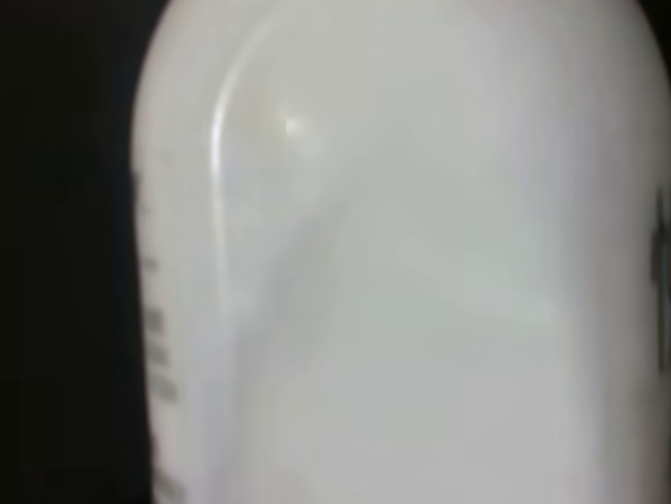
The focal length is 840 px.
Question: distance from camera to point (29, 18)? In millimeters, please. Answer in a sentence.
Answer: Point (29, 18) lies at roughly 162 mm from the camera.

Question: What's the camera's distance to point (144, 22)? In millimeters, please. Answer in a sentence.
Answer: The image puts point (144, 22) at a depth of 160 mm.

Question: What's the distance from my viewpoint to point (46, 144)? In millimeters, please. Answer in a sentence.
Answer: Relative to the camera, point (46, 144) sits at a depth of 165 mm.

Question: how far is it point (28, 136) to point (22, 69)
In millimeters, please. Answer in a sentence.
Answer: Going straight from point (28, 136) to point (22, 69) covers 12 mm.

